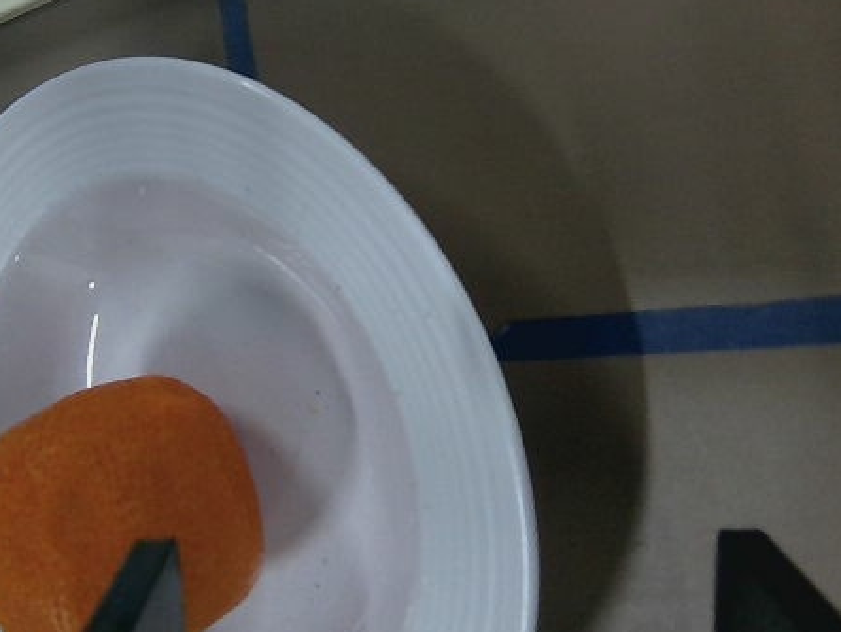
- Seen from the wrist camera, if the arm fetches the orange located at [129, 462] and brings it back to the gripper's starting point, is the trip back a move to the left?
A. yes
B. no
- B
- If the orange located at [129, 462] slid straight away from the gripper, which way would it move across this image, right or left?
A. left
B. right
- A
